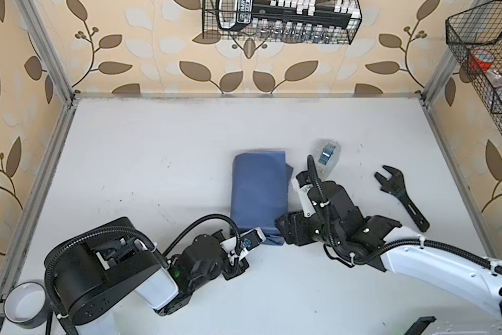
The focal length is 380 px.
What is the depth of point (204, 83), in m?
1.230
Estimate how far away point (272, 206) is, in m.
0.905
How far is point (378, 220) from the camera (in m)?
0.654
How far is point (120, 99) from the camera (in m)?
1.227
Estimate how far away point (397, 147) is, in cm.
109.6
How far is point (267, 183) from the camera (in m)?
0.943
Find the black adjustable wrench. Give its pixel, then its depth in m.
(394, 185), 1.007 m
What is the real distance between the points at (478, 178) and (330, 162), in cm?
42.2
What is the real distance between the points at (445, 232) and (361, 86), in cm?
50.8
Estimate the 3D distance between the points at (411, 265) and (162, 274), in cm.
38.1
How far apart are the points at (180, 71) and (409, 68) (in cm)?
71.7
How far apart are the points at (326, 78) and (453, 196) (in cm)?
48.9
